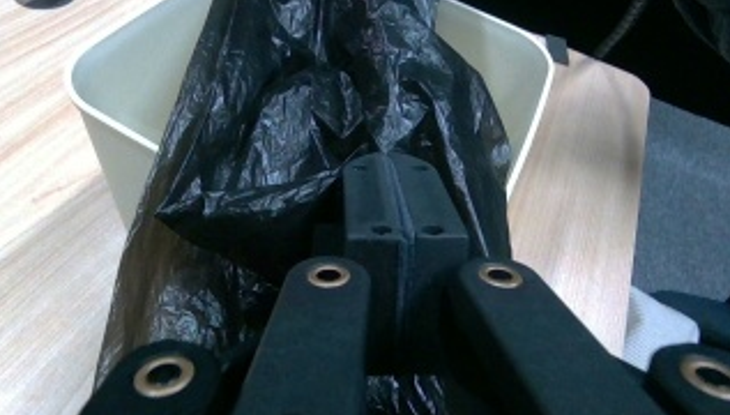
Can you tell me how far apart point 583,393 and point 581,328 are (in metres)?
0.012

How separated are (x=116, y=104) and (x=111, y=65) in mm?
17

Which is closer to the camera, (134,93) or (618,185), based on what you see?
(134,93)

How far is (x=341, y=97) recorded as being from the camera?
147 mm

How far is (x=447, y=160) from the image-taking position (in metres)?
0.134

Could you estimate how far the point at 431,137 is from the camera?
0.459 ft

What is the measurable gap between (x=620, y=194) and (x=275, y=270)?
35.2cm

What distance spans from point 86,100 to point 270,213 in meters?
0.110

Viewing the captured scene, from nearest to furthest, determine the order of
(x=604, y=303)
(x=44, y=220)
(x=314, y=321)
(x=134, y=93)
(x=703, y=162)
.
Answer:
(x=314, y=321), (x=134, y=93), (x=44, y=220), (x=604, y=303), (x=703, y=162)

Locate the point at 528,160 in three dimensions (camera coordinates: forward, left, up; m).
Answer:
(0.396, -0.127, 0.037)

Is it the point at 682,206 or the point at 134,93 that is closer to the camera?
the point at 134,93

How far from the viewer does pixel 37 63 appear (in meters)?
0.357

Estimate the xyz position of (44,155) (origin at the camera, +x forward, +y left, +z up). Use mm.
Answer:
(310, 207, 33)

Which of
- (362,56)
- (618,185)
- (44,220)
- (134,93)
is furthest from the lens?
(618,185)

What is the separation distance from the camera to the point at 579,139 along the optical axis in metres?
0.424

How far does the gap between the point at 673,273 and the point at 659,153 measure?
0.411 meters

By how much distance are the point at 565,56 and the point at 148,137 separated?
0.422 metres

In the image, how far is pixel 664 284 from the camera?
1.152m

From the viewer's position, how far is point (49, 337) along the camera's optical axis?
24.7cm

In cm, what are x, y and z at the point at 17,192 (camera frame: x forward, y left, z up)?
(29.1, 21.1, 0.9)

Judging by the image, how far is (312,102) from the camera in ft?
0.470

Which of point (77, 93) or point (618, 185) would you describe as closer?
point (77, 93)

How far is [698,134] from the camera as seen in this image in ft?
4.981
